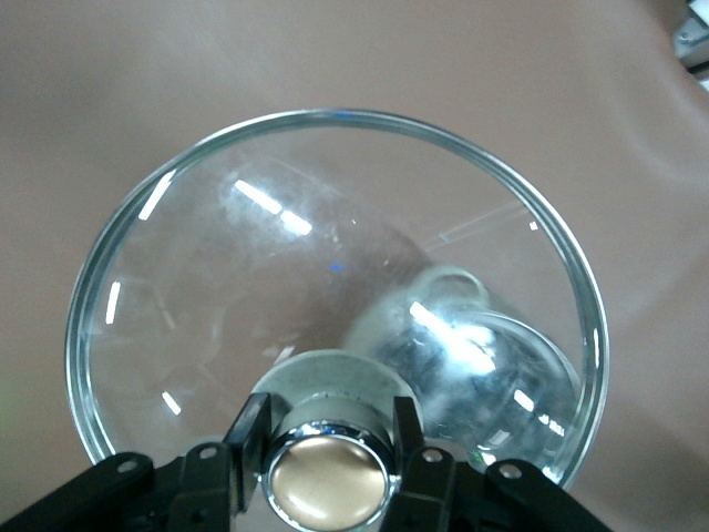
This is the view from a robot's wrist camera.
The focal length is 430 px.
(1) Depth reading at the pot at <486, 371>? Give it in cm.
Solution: 24.0cm
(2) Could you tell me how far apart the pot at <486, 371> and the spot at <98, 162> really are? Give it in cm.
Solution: 49.1cm
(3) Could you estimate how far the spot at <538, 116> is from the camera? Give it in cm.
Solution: 48.2cm
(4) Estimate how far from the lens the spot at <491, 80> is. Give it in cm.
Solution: 47.6cm
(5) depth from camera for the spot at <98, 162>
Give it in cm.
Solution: 49.7cm
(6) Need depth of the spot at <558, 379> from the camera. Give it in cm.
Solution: 21.1cm
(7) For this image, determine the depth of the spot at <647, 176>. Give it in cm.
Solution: 49.2cm
